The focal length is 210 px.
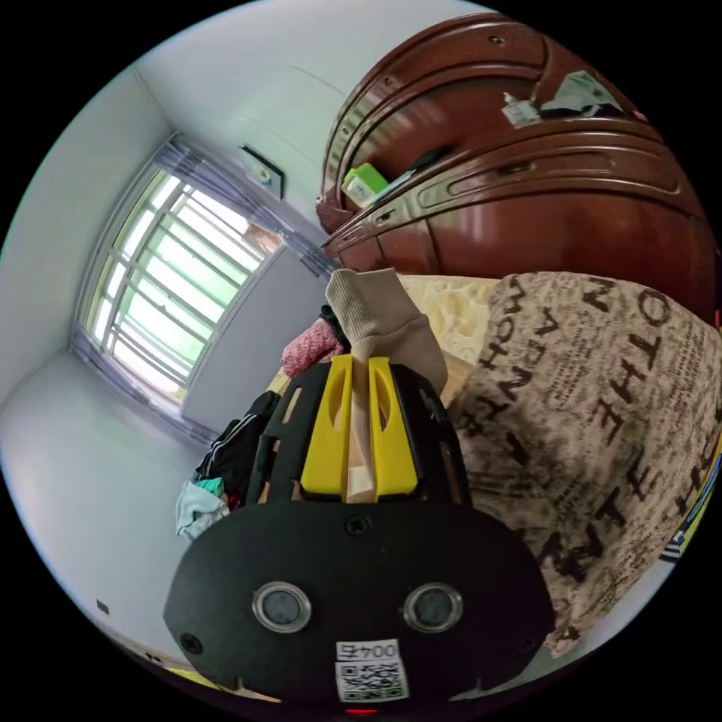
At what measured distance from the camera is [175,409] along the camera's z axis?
2.350 meters

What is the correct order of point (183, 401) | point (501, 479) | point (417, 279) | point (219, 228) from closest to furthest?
point (501, 479), point (417, 279), point (219, 228), point (183, 401)

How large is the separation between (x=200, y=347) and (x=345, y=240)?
2.291 meters

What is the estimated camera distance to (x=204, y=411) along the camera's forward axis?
2450 millimetres

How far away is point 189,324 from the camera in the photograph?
209.6 centimetres

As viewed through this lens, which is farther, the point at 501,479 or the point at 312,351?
the point at 312,351

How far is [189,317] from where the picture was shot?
205.9 cm

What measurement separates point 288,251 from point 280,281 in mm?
371

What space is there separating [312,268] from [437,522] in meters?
2.616

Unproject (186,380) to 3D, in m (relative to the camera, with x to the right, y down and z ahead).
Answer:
(-2.378, 0.202, 2.304)

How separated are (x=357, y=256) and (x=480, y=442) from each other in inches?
52.34

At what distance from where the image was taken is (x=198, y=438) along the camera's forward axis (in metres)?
2.467

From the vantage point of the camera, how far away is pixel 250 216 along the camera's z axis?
1734 mm

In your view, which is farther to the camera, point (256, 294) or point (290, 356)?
point (256, 294)

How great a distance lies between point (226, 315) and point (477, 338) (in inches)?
104.54

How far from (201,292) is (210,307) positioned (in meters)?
0.210

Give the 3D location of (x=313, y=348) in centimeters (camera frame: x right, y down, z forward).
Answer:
(-22.3, -8.7, 101.4)

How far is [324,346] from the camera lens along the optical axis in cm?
101.5

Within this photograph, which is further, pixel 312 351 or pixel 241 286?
pixel 241 286

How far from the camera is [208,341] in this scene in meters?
2.237

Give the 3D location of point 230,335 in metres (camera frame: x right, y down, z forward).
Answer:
(-1.581, -0.383, 2.272)

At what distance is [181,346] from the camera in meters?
2.150

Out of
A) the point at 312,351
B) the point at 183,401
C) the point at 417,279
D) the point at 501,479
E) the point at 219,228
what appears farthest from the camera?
the point at 183,401
